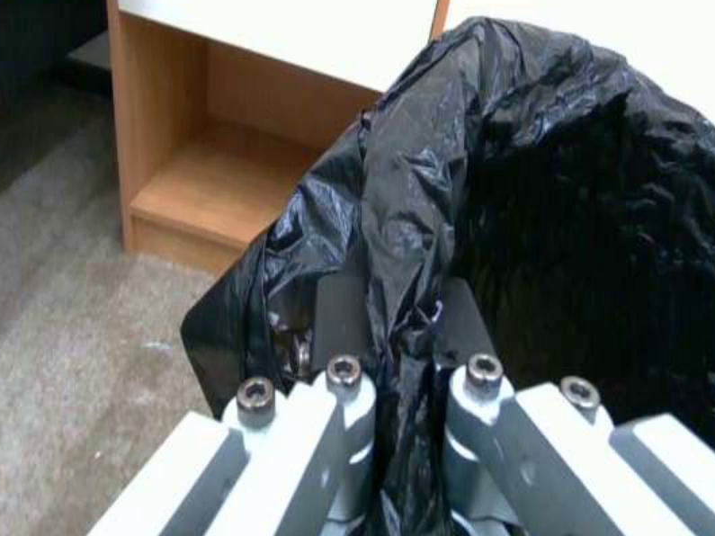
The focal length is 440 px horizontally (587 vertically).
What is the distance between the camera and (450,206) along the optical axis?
11.7cm

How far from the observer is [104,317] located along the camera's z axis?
0.575 metres

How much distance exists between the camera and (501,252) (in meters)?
0.191

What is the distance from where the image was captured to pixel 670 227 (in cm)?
18.8

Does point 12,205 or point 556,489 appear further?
point 12,205

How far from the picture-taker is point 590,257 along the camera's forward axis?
0.198m

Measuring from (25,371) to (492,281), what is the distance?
1.799ft

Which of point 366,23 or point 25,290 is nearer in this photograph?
point 366,23

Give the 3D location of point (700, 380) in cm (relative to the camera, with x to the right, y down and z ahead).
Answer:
(15.5, 3.8, 20.2)

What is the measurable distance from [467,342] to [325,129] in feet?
2.648

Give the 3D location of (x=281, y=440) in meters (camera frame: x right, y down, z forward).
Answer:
(-0.013, 0.022, 0.076)

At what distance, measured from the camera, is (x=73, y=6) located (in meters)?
0.576

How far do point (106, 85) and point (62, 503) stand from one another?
74.7 cm

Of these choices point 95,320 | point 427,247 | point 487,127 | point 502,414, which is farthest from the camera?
point 95,320

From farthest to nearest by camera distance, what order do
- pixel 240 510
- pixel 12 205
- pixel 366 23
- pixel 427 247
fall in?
pixel 12 205, pixel 366 23, pixel 427 247, pixel 240 510

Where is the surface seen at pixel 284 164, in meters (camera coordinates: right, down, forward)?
(-0.135, -0.144, 0.811)

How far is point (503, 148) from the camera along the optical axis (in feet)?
0.504

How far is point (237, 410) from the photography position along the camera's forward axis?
0.288ft

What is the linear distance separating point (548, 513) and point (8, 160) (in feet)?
3.050

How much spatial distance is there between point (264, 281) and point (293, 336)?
16 millimetres

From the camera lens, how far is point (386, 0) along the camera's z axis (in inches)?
18.90

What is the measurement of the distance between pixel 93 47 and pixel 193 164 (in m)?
0.406

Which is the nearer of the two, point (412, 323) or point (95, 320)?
point (412, 323)
